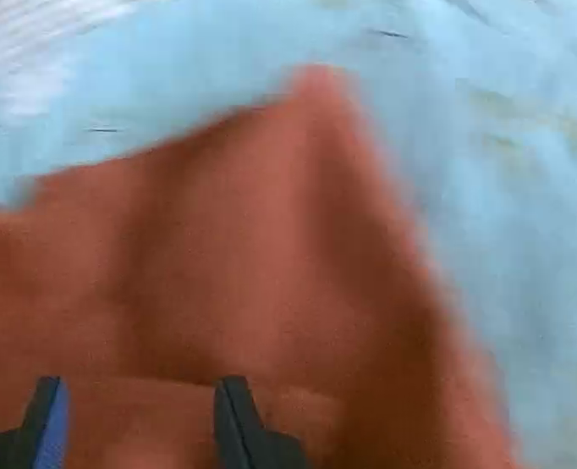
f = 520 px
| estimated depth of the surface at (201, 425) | 16.1 cm. |
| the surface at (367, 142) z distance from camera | 19.0 cm. |
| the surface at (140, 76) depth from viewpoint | 29.9 cm. |
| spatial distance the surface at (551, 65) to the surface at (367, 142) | 8.8 cm. |
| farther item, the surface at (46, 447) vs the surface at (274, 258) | The surface at (274, 258). |
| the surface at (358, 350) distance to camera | 16.2 cm. |
